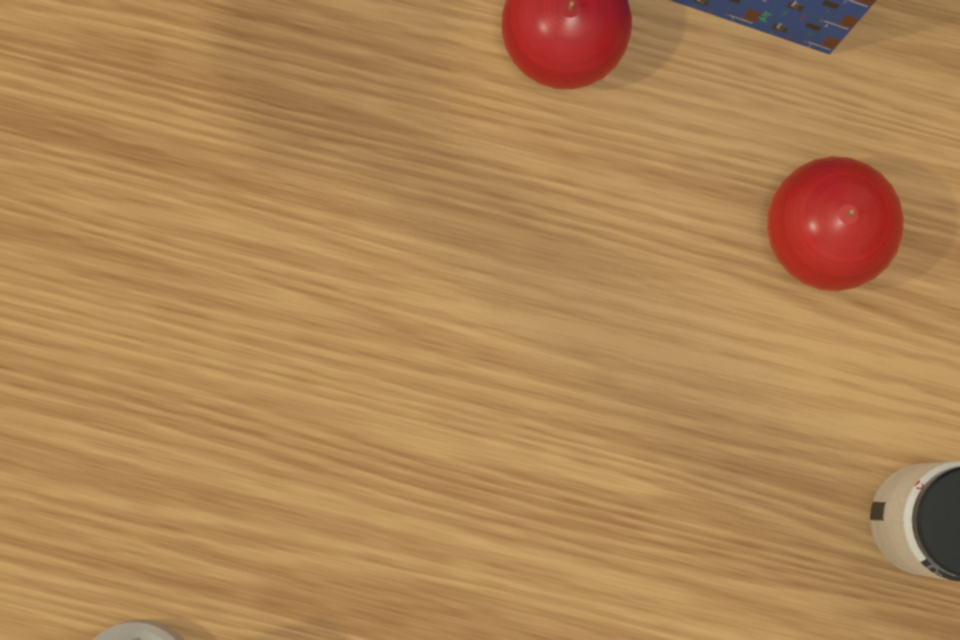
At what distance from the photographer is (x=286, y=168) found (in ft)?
3.78

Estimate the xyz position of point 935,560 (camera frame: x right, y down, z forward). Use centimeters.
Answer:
(25.1, 13.3, 102.8)

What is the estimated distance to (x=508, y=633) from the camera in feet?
3.70

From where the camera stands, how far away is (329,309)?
114.5 cm

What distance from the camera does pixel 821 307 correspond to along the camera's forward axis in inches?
45.29

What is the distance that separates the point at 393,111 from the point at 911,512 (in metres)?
0.40

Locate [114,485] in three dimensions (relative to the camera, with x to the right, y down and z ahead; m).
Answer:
(-0.222, 0.100, 1.132)

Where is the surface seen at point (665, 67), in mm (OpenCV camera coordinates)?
(116, -157, 1163)

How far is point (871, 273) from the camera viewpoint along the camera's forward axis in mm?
1098

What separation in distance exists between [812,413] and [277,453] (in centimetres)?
32.8

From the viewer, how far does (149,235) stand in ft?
3.76

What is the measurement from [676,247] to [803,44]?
0.15m

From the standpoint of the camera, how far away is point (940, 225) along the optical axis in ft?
3.79

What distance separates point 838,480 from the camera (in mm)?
1140

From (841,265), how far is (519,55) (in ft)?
0.74

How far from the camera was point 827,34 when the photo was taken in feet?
3.69

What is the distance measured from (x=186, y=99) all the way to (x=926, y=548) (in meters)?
0.52

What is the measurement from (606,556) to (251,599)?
21.6 centimetres
